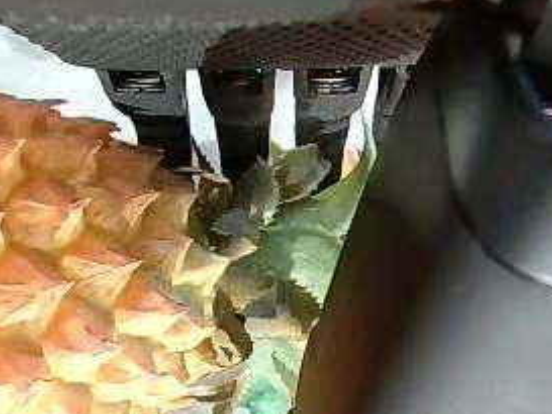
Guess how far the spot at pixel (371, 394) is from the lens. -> 0.064 m
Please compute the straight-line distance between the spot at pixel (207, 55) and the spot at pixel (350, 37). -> 0.023 m
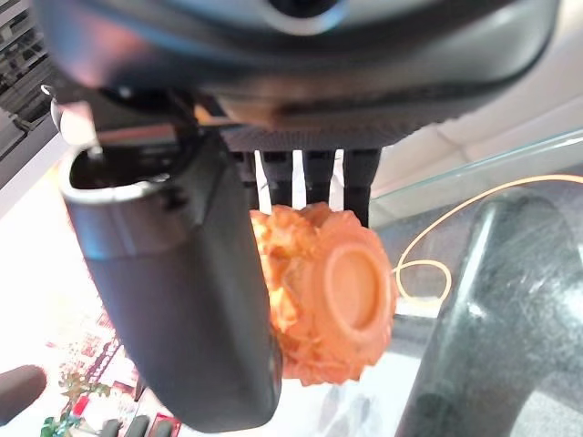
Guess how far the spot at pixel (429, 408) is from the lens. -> 0.214 m
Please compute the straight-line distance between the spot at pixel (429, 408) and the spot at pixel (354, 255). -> 0.186 m
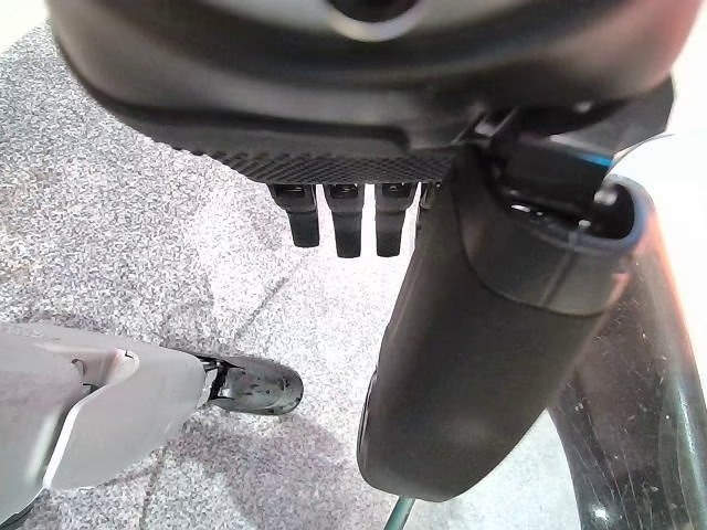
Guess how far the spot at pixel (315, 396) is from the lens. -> 0.472 m
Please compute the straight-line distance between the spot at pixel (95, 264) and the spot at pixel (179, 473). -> 0.279 m
